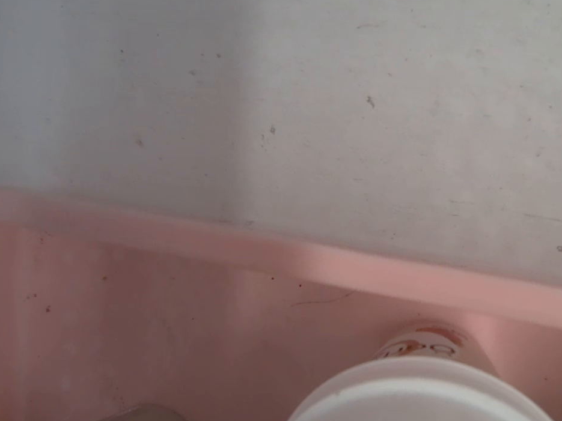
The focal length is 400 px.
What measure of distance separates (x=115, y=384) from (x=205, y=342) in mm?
46

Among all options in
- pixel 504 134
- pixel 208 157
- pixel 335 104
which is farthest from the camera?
pixel 208 157

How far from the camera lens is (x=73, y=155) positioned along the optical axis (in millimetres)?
206

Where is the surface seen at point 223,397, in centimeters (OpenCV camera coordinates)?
(-2.2, 7.4, 17.7)

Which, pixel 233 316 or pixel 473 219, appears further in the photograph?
pixel 233 316

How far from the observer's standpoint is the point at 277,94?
16.6 centimetres

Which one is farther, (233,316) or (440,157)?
(233,316)

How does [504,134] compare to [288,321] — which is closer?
[504,134]

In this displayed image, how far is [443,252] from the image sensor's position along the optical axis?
0.139 meters

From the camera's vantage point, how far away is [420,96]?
0.142m

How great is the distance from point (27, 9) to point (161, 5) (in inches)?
2.42

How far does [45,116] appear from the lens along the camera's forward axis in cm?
21.1

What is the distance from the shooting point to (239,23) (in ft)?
0.566

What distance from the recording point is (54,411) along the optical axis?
0.211m

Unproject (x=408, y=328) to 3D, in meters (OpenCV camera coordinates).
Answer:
(0.047, 0.041, 0.141)

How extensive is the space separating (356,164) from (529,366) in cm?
9.5

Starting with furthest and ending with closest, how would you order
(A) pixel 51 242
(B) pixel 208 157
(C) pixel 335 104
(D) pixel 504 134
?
(A) pixel 51 242
(B) pixel 208 157
(C) pixel 335 104
(D) pixel 504 134

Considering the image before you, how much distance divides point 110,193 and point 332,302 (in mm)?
105

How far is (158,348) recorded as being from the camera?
7.44 inches

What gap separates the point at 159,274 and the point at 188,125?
5.9 cm

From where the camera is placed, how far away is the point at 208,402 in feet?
0.589

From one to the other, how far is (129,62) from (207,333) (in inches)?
4.28

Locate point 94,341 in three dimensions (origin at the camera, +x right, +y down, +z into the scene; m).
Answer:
(-0.076, 0.055, 0.202)
